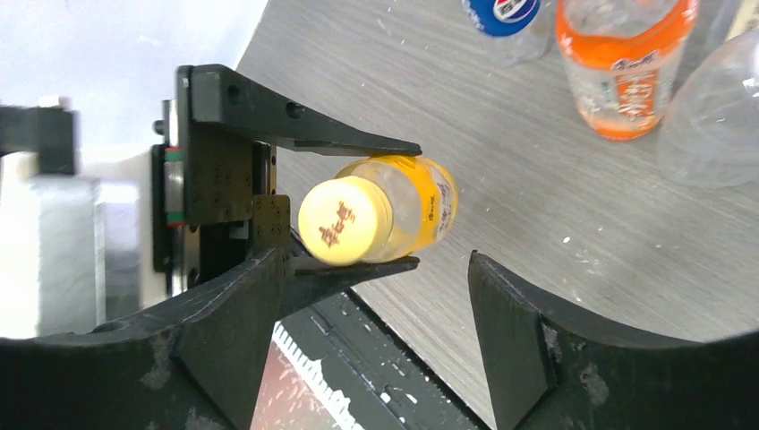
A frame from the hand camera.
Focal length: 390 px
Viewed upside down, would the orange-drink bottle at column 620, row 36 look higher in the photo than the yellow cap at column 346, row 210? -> No.
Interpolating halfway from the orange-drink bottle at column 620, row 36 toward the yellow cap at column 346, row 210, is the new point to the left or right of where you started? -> Left.
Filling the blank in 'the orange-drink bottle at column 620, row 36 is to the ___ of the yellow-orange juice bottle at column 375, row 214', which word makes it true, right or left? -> Right.
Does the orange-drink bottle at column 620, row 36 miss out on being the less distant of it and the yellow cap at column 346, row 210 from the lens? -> Yes.
